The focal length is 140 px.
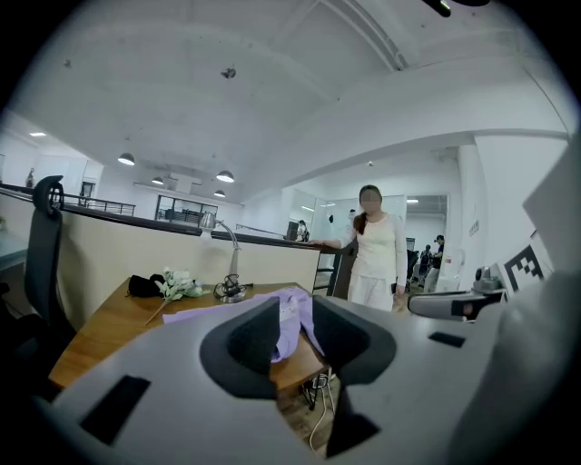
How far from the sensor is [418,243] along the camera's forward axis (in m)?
3.633

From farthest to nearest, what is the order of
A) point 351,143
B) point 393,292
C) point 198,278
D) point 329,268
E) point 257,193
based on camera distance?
1. point 257,193
2. point 351,143
3. point 329,268
4. point 393,292
5. point 198,278

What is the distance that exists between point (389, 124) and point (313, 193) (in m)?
3.237

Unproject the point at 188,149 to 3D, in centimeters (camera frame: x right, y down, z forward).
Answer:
(-344.0, -264.0, 342.2)

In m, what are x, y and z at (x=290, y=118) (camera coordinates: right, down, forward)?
(-0.085, -2.407, 2.465)

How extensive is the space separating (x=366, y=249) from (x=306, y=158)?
80.05 inches

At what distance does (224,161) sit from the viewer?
4.202m

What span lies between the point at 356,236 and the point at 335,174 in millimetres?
3168

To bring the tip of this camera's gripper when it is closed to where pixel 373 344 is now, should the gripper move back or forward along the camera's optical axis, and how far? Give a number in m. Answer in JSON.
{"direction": "back", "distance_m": 0.065}

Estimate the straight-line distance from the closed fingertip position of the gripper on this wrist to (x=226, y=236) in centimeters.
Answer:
70.3

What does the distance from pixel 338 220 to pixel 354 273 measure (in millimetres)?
3319

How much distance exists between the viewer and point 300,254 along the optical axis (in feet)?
3.181

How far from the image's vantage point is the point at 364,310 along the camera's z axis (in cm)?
7.4

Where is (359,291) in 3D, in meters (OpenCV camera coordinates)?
(0.521, 0.496, 0.985)

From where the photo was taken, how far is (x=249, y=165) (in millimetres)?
4292

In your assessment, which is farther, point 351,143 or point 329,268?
point 351,143

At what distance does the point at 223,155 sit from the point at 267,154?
1.558 m

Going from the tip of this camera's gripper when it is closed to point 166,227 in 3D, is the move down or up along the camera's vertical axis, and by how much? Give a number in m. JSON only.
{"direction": "up", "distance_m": 0.067}

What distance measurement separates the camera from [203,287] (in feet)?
1.944

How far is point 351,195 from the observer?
3806 millimetres

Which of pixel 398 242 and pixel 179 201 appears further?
pixel 179 201

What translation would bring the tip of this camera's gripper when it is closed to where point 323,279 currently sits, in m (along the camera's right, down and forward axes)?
(0.289, 0.439, 1.202)

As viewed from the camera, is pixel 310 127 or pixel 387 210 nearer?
pixel 310 127

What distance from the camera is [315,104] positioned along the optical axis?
2.046 metres

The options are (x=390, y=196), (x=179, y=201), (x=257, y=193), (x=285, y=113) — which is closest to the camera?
(x=285, y=113)

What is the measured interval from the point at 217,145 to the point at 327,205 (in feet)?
13.188

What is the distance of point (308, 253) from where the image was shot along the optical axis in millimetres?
1011
